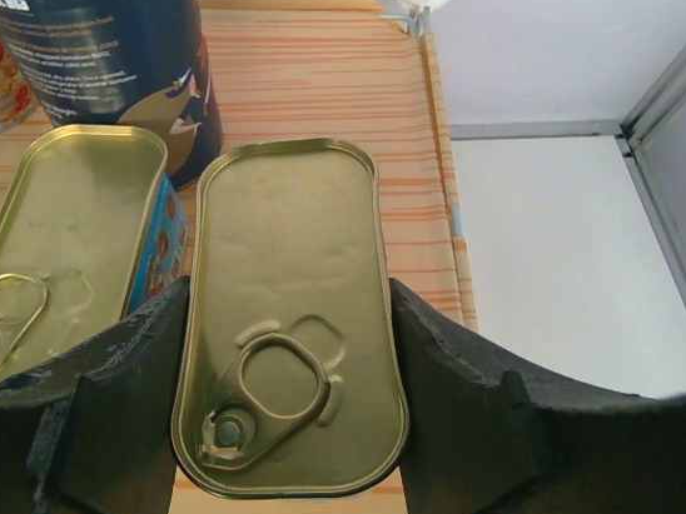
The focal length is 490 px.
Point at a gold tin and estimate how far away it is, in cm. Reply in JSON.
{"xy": [289, 402], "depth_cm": 11.1}
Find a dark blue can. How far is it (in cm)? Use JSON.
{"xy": [93, 10], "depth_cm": 15.2}
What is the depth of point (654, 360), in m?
0.48
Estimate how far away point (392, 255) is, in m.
0.21
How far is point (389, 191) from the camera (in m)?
0.22
